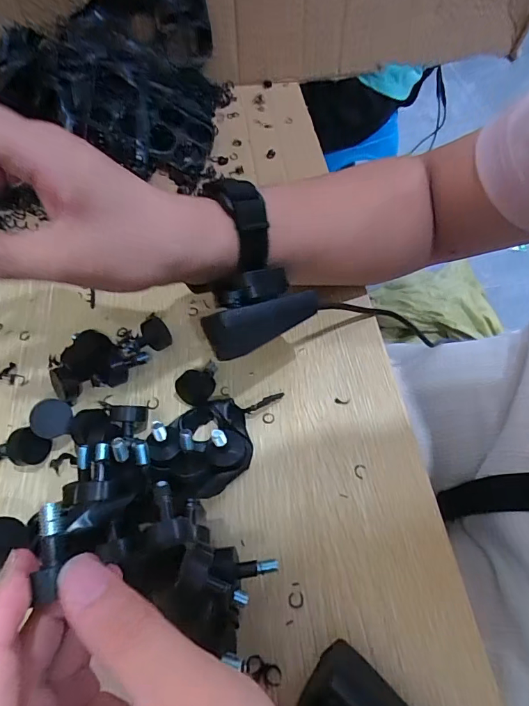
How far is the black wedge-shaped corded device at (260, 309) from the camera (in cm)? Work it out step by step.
Endpoints: (213, 351), (315, 292)
True span ≈ 7.1 cm
Span in pixels = √((315 - 213)² + (351 - 292)²) = 118 px
Focal length ≈ 420 px
Distance from the camera = focal length · true span / span in pixels = 420 · 7.1 / 118 = 25.3 cm
